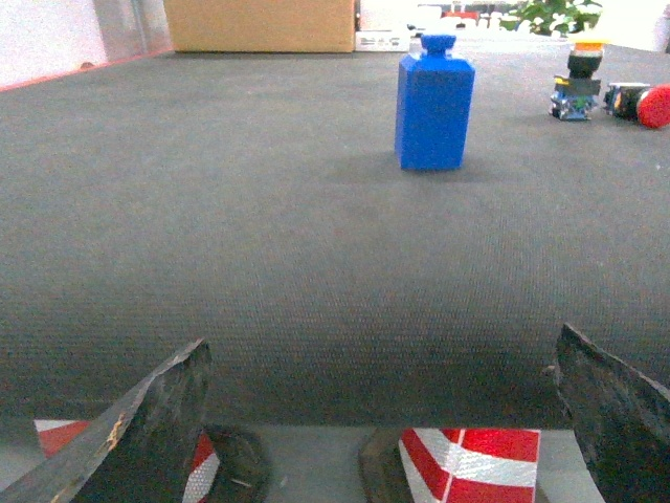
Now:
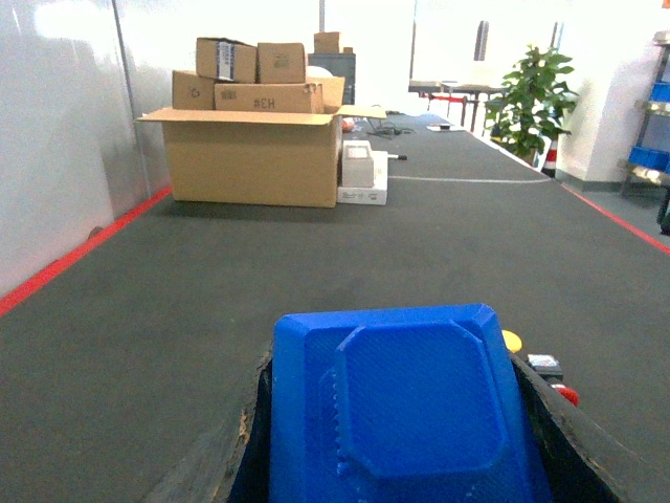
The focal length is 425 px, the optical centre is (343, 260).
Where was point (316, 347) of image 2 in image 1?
moved
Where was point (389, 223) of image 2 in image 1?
hidden
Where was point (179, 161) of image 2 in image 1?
[175, 0]
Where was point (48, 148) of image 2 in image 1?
out of view
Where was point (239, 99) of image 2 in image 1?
out of view
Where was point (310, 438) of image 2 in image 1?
moved
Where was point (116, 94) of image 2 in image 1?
out of view
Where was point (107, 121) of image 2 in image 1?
out of view
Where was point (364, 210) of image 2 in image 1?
[385, 54]
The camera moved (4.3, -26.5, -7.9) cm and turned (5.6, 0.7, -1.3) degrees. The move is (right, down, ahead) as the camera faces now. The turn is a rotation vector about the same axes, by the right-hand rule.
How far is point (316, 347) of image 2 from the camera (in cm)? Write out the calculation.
In image 1: it moved, so can't triangulate
Depth ≈ 7.5 cm
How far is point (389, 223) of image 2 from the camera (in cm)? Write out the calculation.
In image 1: hidden, so can't triangulate
Depth ≈ 108.3 cm
